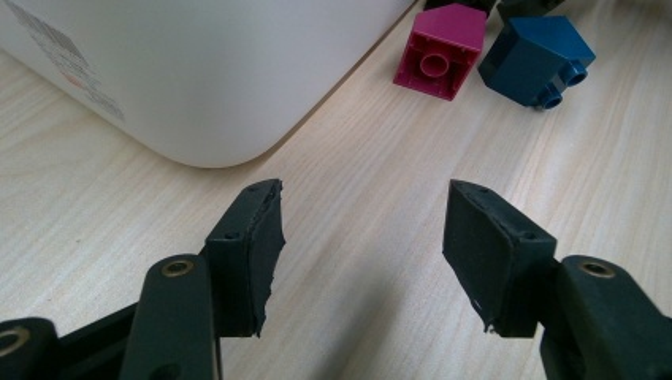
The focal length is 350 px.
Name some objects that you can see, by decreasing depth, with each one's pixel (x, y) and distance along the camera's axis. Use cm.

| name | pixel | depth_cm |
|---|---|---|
| blue toy block | [531, 62] | 16.3 |
| magenta toy block | [444, 43] | 14.8 |

